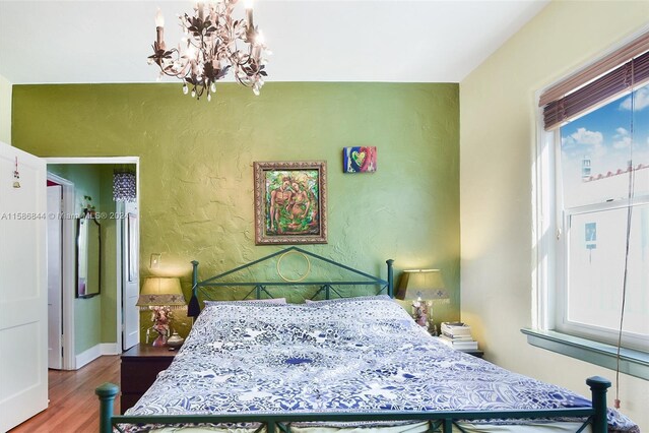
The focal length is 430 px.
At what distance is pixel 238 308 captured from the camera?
298 cm

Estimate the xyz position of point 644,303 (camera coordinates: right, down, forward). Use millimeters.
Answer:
(1514, 411, 2029)

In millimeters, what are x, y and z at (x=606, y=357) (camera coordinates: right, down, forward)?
(1385, 690, 2103)

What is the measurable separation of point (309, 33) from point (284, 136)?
3.26 ft

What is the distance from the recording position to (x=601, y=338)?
2.28 m

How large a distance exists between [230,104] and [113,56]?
3.04ft

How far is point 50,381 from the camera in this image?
4165 mm

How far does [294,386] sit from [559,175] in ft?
6.76

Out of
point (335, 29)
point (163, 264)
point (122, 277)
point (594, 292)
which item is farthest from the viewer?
point (122, 277)

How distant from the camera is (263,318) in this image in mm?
2851

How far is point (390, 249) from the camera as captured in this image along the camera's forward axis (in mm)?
3673

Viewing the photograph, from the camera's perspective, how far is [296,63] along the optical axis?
333cm

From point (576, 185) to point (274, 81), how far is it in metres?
2.42

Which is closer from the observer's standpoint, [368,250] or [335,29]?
[335,29]

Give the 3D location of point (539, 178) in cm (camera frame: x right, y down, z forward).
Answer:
(137, -24, 273)

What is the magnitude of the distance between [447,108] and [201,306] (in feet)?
8.83

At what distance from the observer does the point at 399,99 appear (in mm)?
3739

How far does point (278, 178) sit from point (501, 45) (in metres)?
1.96

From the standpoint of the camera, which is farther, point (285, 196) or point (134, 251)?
point (134, 251)

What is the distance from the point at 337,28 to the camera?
2832 mm

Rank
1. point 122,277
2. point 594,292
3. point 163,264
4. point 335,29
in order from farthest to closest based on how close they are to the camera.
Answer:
point 122,277
point 163,264
point 335,29
point 594,292

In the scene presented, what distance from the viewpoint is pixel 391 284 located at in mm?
3589
